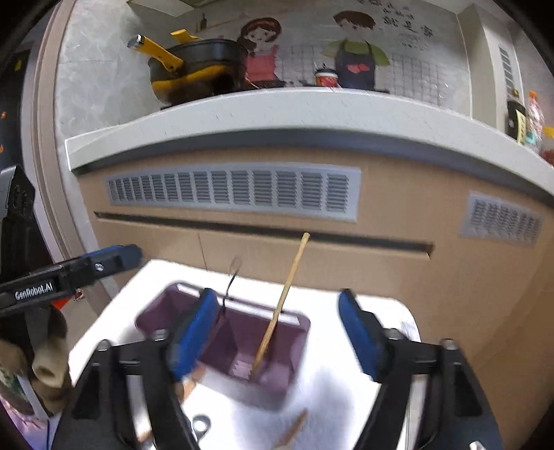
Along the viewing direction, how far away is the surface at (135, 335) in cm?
27.9 cm.
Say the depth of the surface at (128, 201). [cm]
42.3 cm.
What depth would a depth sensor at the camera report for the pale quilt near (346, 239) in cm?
I can't tell, because I don't see any pale quilt.
